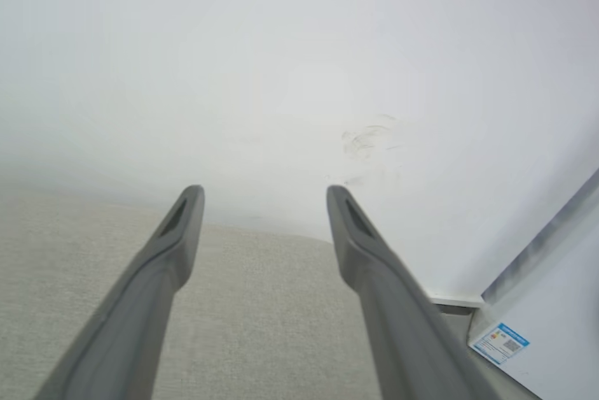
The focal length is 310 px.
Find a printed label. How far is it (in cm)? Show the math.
Pixel: (501, 343)
Edge pixels: (484, 356), (516, 332)
Size in the image = √((516 - 484)² + (356 - 332)²) = 40 px
Real size ≈ 9.8 cm
Depth = focal length × real size / size in the image = 310 × 9.8 / 40 = 76.0 cm
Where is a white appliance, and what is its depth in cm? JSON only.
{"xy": [540, 334], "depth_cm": 67.6}
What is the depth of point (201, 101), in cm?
51.5
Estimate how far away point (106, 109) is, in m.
0.51
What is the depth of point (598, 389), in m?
0.65
